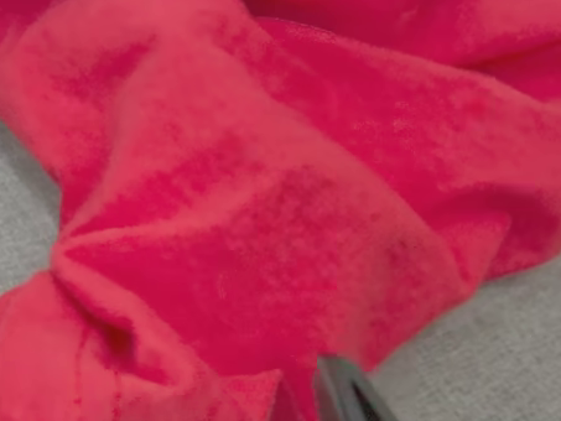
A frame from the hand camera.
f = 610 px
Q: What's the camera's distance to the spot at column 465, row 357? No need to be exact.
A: 0.15 m.
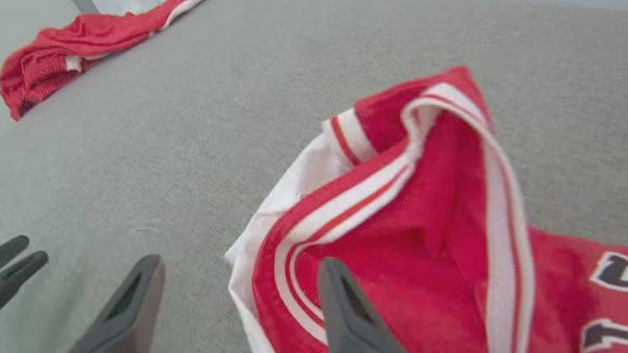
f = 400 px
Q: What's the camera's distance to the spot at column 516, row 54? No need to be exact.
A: 0.33 m.
